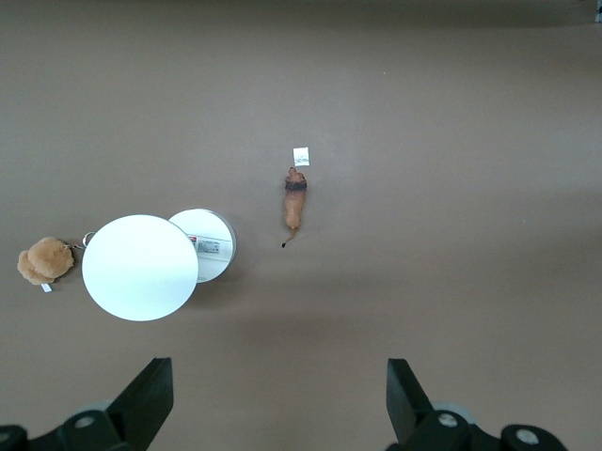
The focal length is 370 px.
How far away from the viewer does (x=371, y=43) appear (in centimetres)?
59.6

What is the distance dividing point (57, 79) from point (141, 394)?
64.3 cm

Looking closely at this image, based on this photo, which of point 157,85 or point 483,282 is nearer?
point 157,85

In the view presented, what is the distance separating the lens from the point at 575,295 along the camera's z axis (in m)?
0.65

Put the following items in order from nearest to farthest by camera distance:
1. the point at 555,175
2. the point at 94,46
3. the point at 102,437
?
the point at 102,437 < the point at 94,46 < the point at 555,175

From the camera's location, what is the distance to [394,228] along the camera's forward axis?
62.4 centimetres

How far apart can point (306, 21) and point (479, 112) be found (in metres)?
0.33

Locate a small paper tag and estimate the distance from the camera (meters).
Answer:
(301, 156), 0.607 meters

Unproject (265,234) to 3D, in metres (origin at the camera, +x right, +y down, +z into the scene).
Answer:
(-0.064, 0.008, 0.616)

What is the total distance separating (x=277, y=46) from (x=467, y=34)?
0.32m

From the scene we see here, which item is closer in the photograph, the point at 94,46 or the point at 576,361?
the point at 94,46

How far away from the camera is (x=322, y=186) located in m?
0.61

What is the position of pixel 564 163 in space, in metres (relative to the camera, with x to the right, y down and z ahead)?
(0.453, -0.114, 0.627)

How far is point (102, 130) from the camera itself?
58.9 cm

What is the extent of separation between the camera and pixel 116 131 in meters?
0.59

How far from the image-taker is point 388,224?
623mm

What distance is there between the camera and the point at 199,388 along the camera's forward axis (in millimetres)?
632

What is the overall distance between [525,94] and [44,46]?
2.597 feet
